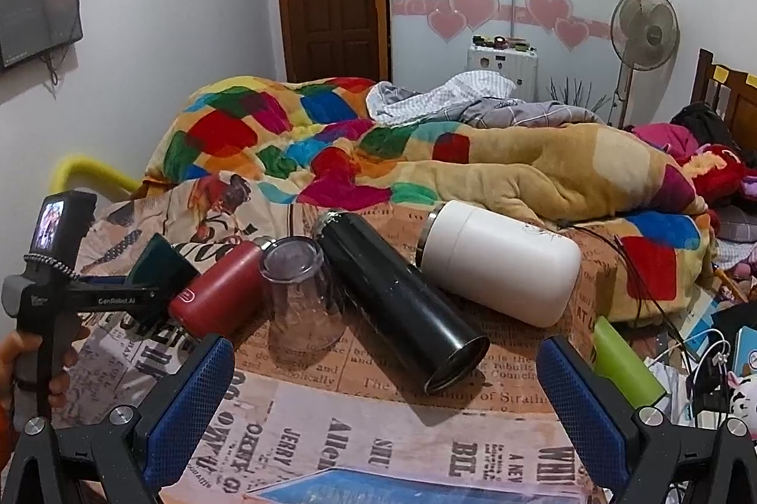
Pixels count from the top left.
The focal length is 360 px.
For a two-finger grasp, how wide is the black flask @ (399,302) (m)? The black flask @ (399,302): about 0.058 meters.
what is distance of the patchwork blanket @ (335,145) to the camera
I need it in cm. Estimated at 80.9 centimeters.
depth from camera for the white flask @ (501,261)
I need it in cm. About 28.2 centimeters.
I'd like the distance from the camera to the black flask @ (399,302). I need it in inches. About 10.7 inches.
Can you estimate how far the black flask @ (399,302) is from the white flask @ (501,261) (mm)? The distance is about 89 millimeters.
